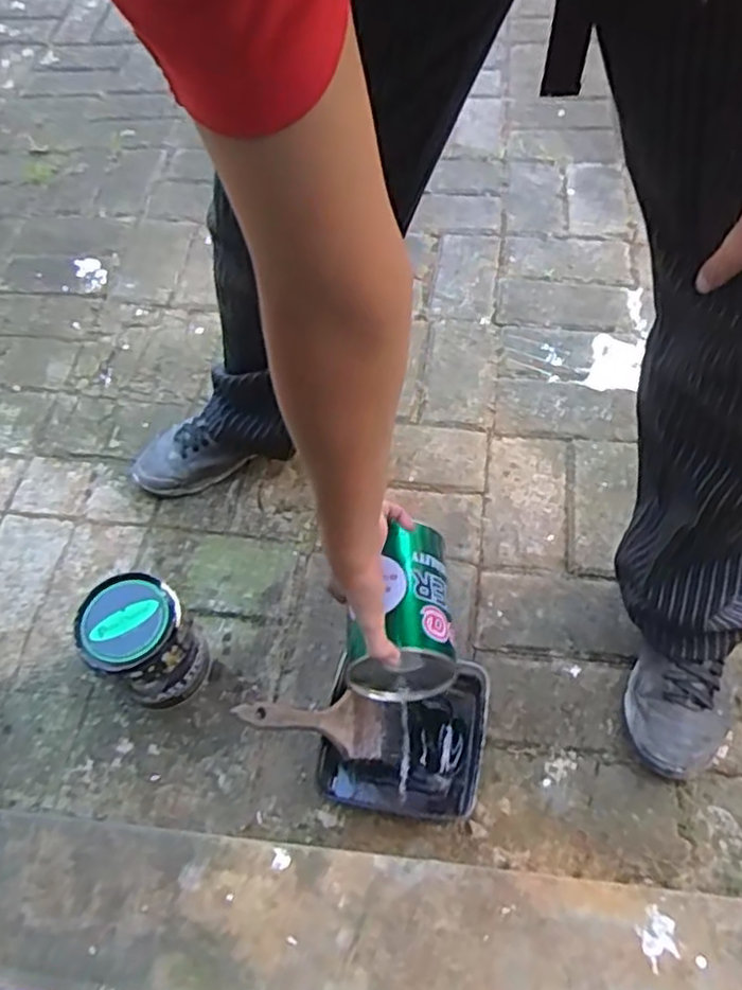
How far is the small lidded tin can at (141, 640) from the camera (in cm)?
79.1
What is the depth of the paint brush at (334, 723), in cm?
73.3
